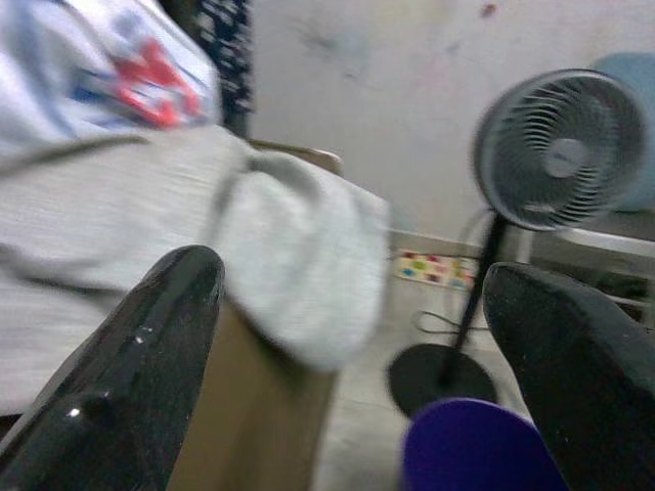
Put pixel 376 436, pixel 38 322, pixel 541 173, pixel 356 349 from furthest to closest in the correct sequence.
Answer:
pixel 376 436, pixel 541 173, pixel 356 349, pixel 38 322

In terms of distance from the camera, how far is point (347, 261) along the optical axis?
11.00 inches

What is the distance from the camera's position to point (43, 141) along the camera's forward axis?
0.763 feet

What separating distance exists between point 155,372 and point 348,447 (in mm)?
959

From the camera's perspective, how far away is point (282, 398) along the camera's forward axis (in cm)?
25.7

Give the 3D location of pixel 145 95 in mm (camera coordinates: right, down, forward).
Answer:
(-133, -108, 298)

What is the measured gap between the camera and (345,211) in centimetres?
30.4

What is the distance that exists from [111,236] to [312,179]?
14.9 centimetres

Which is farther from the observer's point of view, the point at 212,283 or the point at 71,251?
the point at 71,251

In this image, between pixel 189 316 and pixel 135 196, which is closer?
pixel 189 316

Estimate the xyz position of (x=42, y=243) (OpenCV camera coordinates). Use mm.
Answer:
(-104, -1, 149)

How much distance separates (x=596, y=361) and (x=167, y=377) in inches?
2.70

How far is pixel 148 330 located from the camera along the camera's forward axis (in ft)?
0.212

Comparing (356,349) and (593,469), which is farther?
(356,349)

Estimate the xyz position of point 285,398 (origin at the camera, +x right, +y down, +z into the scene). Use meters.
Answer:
(-0.029, 0.096, 0.261)

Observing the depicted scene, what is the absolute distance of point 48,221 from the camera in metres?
0.161

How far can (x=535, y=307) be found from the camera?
82 millimetres

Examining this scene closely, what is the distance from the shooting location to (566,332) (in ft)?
0.234

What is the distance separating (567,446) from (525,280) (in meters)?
0.032

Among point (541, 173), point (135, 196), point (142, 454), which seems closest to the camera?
point (142, 454)

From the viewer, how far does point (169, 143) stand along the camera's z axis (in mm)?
260

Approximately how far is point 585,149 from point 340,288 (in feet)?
1.959

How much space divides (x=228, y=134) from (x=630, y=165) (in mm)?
663
